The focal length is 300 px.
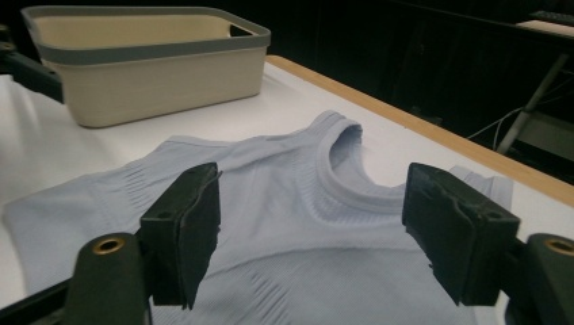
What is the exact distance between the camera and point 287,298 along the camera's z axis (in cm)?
16.2

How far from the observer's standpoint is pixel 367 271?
183 mm

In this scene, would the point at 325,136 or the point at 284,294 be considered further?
the point at 325,136

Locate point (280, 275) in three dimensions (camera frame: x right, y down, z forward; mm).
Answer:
(-3, 65, 170)

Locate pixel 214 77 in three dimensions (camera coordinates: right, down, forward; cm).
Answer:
(-9.3, -10.9, 37.9)

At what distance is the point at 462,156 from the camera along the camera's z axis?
36.5 cm

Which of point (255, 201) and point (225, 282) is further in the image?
point (255, 201)

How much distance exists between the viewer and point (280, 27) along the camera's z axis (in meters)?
1.41

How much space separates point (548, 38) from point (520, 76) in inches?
25.39

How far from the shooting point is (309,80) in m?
0.58

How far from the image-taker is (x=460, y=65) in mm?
1471

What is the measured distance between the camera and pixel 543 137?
1.34 m

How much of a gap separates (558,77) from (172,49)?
1599mm

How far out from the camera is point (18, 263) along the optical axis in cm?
19.2

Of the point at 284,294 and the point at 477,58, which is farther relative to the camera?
the point at 477,58

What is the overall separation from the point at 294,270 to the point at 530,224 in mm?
248

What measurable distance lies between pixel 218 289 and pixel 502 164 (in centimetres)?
41.6

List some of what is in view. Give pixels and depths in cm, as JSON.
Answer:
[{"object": "basket", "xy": [148, 87], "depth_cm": 33.1}]
